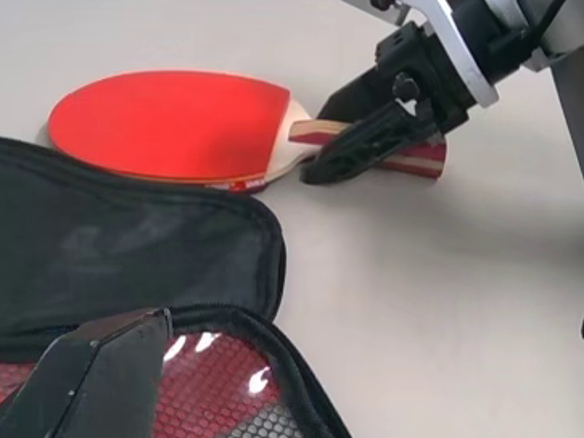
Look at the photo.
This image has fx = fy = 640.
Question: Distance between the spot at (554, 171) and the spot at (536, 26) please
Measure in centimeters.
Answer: Approximately 12.7 centimeters.

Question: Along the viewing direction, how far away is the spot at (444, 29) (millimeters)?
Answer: Approximately 332 millimeters.

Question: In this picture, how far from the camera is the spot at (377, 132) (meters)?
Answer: Approximately 0.363 meters.

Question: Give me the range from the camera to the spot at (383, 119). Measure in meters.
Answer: Approximately 0.359 meters.

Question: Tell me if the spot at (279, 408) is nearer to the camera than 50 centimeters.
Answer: Yes.

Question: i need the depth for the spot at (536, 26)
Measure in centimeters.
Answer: Approximately 32.4 centimeters.

